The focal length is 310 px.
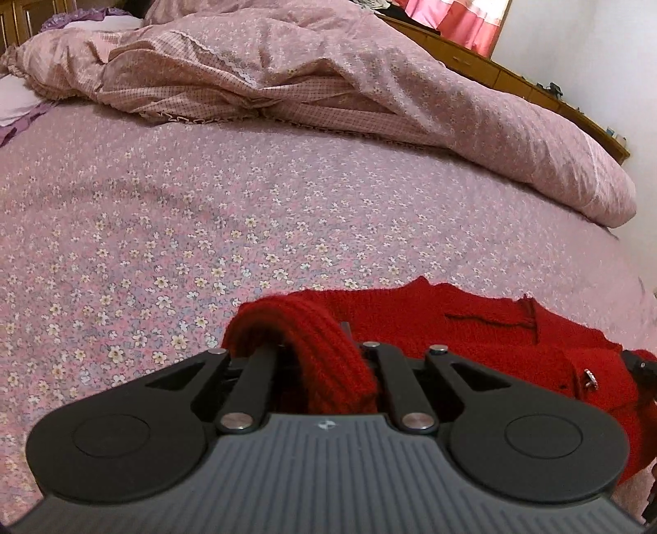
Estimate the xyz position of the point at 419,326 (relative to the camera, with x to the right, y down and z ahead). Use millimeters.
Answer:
(70, 53, 226)

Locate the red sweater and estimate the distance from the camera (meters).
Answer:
(485,329), 0.246 meters

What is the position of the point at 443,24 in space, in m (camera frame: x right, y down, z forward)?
(0.864, -1.764, 1.694)

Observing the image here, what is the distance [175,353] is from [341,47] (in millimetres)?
479

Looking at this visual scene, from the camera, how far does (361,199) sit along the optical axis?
14.10 inches

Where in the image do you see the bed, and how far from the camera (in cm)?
[205,214], 27.2 cm

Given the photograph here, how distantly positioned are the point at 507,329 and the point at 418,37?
2.16 metres

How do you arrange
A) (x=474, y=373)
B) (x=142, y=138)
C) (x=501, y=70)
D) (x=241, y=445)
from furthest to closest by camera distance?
1. (x=501, y=70)
2. (x=142, y=138)
3. (x=474, y=373)
4. (x=241, y=445)

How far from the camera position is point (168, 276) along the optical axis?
8.33 inches

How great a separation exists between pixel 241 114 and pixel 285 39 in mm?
169

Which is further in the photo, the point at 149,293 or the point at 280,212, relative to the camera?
the point at 280,212

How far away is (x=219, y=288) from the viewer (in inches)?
8.57

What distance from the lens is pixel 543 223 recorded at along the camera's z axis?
46.1 centimetres

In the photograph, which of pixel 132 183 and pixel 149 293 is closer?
pixel 149 293

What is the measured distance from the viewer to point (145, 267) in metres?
0.21

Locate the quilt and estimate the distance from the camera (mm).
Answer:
[329, 90], 420 mm

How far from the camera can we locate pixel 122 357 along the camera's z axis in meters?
0.16

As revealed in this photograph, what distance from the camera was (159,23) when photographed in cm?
64.9

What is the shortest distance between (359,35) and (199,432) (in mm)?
1064

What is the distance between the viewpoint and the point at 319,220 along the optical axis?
31.0 cm
